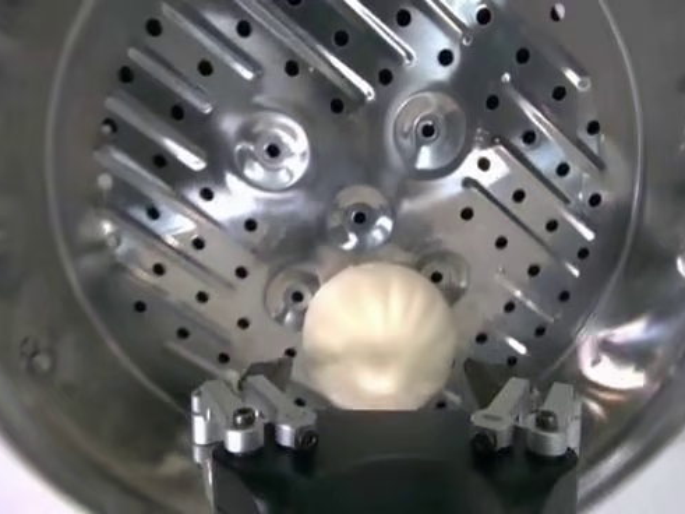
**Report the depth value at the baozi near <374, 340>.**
22.8 cm

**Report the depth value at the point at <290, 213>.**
22.6 cm

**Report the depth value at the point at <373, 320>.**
23.1 cm

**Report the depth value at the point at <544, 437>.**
14.3 cm

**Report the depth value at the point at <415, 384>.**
22.7 cm

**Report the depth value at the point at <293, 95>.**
20.9 cm

